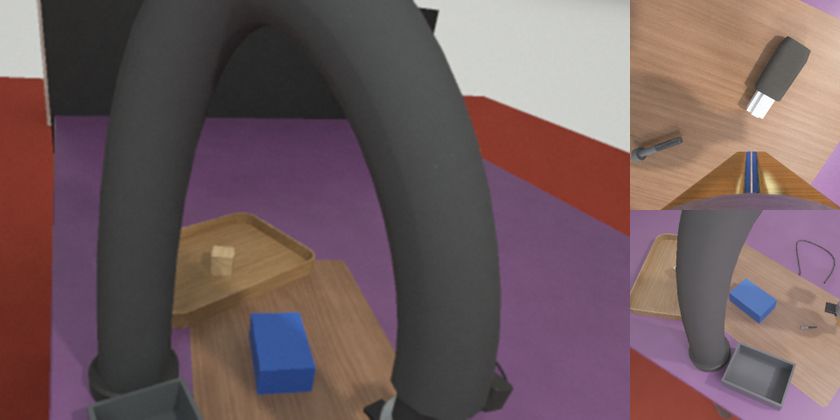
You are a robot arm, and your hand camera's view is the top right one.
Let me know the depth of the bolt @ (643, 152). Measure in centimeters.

12.9 cm.

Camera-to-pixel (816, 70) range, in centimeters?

10.4 cm.

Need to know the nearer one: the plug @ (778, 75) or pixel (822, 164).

The plug @ (778, 75).

